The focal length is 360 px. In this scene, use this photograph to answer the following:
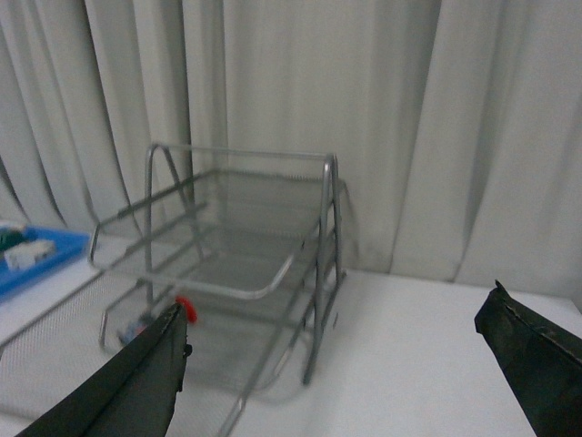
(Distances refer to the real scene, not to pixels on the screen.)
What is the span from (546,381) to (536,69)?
1.836ft

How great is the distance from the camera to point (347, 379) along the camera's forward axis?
484mm

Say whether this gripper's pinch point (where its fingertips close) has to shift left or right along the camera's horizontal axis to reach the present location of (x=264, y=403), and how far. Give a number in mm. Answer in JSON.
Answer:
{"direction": "left", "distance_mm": 41}

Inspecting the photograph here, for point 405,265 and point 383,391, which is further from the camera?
point 405,265

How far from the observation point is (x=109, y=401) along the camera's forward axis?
0.066 metres

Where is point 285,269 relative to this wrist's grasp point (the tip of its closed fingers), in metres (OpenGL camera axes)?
(-0.014, -0.028, -0.297)

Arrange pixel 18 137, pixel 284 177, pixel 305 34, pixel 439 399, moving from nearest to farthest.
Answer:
pixel 439 399, pixel 305 34, pixel 284 177, pixel 18 137

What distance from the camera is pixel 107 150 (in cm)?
76.4

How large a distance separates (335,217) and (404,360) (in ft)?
0.770

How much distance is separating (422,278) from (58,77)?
2.627 ft

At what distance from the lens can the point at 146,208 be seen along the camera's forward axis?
0.560m

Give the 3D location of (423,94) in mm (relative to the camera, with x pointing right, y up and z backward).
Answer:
(203, 197, -553)

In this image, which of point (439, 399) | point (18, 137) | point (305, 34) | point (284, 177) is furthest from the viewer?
point (18, 137)

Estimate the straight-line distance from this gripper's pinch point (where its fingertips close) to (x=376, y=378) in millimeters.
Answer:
442

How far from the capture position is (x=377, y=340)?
1.810ft

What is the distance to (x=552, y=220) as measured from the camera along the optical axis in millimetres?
577

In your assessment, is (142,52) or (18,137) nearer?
(142,52)

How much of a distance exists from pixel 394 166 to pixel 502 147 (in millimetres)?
162

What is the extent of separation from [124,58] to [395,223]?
1.899 ft

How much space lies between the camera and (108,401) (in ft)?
0.216

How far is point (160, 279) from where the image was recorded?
1.372 ft

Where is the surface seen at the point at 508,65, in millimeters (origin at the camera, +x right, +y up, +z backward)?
(308, 223, -507)

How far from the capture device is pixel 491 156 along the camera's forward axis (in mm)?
562

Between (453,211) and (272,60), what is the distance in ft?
1.286

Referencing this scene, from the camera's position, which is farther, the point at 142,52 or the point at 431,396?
the point at 142,52

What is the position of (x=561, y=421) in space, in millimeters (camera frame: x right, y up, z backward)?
(57, -42, -75)

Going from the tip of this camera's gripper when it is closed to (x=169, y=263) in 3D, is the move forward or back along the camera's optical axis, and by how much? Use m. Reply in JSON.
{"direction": "forward", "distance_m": 0.388}
